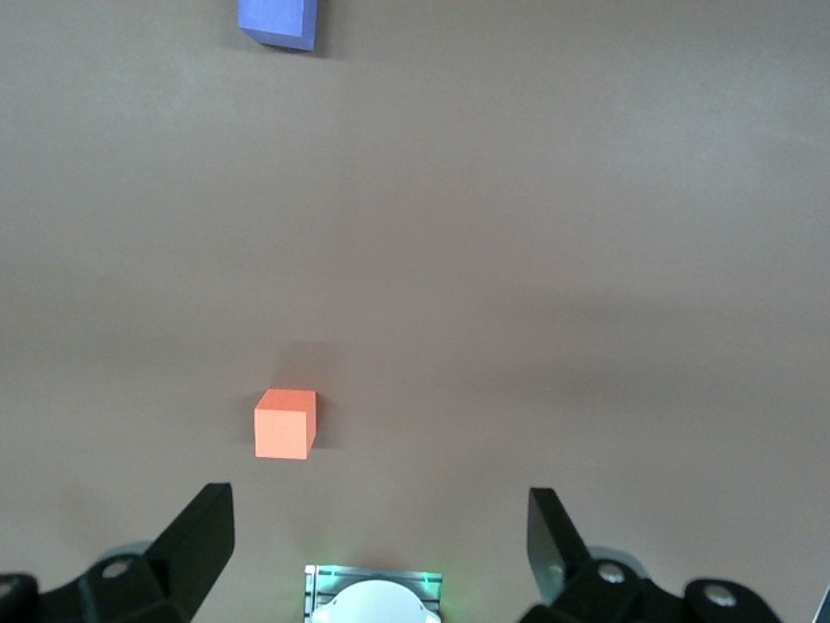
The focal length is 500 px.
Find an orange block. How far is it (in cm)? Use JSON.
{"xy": [287, 426], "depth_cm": 58.5}
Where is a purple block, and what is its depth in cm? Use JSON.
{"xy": [279, 22], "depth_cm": 46.7}
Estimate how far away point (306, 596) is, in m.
0.730
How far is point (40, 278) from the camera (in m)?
0.588
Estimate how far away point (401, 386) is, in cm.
63.7
